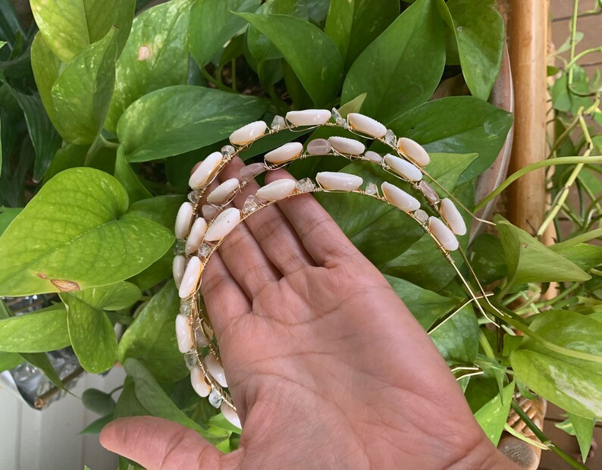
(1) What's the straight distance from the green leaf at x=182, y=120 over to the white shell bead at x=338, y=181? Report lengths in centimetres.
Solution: approx. 8.6 centimetres
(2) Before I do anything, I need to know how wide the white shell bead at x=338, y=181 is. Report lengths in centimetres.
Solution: approx. 0.8 centimetres
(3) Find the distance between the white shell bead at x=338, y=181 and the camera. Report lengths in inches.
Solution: approx. 13.7 inches
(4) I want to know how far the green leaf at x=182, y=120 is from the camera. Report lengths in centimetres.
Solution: approx. 36.9 centimetres
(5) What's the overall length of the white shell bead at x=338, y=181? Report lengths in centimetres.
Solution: approx. 2.2 centimetres
